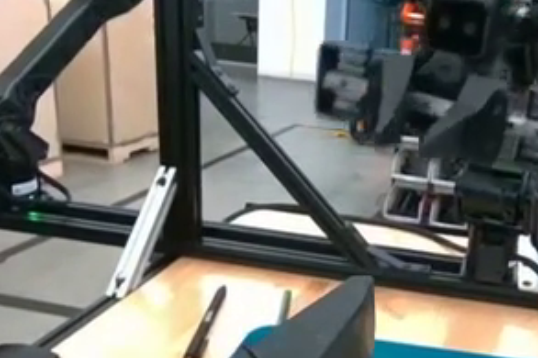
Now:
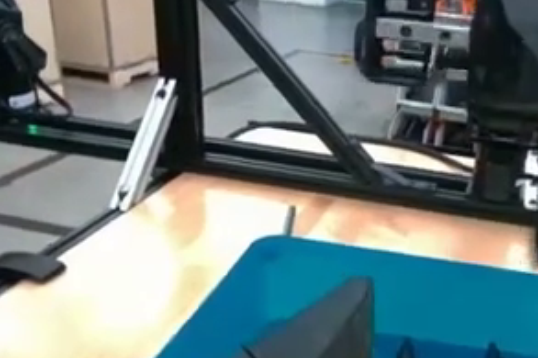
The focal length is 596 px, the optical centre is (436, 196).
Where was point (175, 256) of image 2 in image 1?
[170, 344]
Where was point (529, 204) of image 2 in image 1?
[523, 285]
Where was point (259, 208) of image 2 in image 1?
[255, 293]
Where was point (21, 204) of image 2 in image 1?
[14, 282]
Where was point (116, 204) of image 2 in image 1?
[113, 291]
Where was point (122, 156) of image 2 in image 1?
[120, 243]
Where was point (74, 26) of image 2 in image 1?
[76, 104]
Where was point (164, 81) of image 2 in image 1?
[164, 170]
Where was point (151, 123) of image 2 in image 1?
[150, 211]
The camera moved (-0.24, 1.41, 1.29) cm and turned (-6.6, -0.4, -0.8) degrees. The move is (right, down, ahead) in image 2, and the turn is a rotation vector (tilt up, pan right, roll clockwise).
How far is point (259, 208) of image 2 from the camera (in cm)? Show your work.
Match in image 1: (255, 293)
Lens distortion: small
Corrected for the turn = (255, 293) rotated by (6.6, 0.4, 0.8) degrees = (261, 221)
Parallax in y = 221 - 208 = 13 px
Pixels from centre = 221 - 196 = 25 px
Depth = (focal length * move down - pixels from centre * move ahead) / parallax = (596 * 1.41 - 25 * 1.29) / 13 = (840.36 - 32.25) / 13 = 808.11 / 13 = 62.2 cm
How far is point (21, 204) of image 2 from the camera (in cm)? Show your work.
Match in image 1: (14, 282)
Lens distortion: too large to triangulate
Estimated depth: about 230.6 cm
